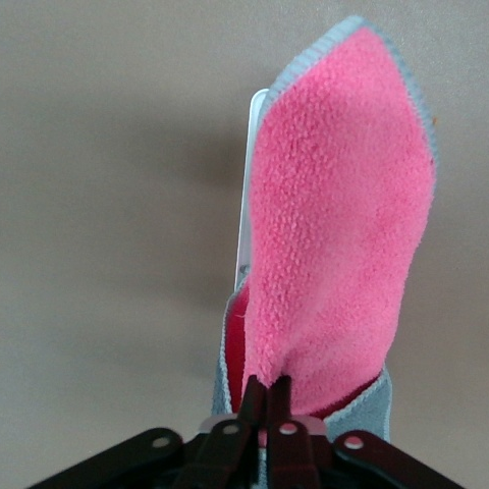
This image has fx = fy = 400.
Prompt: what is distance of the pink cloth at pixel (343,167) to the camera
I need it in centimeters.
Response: 15.0 cm

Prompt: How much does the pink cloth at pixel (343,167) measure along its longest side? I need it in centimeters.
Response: 15.1 cm

